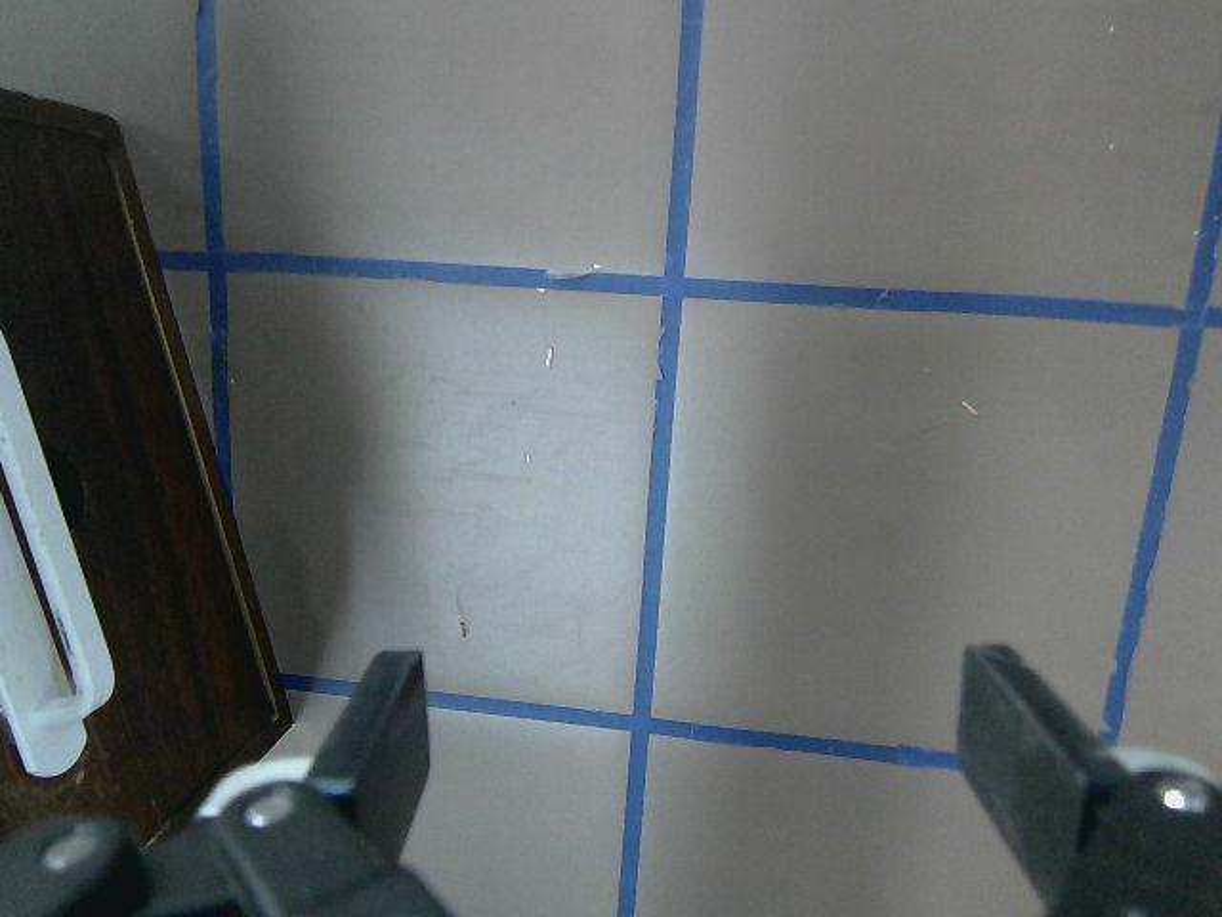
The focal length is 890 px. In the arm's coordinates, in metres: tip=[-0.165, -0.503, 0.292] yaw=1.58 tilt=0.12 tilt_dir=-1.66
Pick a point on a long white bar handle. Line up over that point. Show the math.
Long white bar handle: at (44, 711)
Spot straight below the gripper: (731, 419)
Gap right in the picture ≈ -0.254 m
Gap up in the picture ≈ -0.087 m
Picture right, in the arm's axes = (cos(yaw), sin(yaw)) = (cos(1.58), sin(1.58)) = (-0.009, 1.000)
Picture up, in the arm's axes = (-sin(yaw), cos(yaw)) = (-1.000, -0.009)
Move = gap right · picture right + gap up · picture up = -0.254 · (-0.009, 1.000) + (-0.087) · (-1.000, -0.009) = (0.089, -0.253) m
Target = tip + move = (-0.165, -0.503) + (0.089, -0.253) = (-0.076, -0.756) m
Length of the move = √(0.089² + (-0.253)²) = 0.268 m
Lined up already (within 0.02 m)? 0.268 ≥ 0.02, so no
